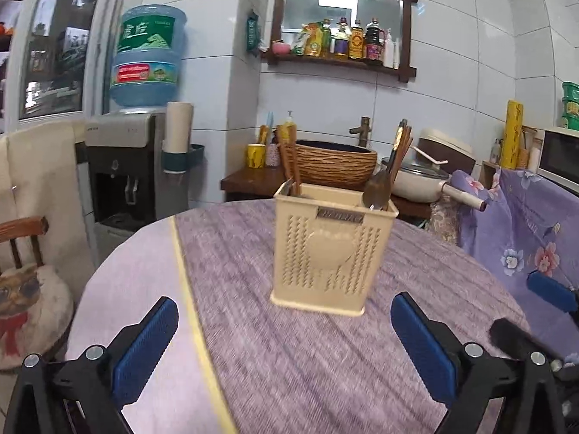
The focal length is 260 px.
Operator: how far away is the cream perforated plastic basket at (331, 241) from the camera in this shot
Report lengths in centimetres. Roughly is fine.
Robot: Roughly 30 centimetres
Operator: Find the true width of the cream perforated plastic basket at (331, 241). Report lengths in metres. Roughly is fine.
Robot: Roughly 0.13 metres
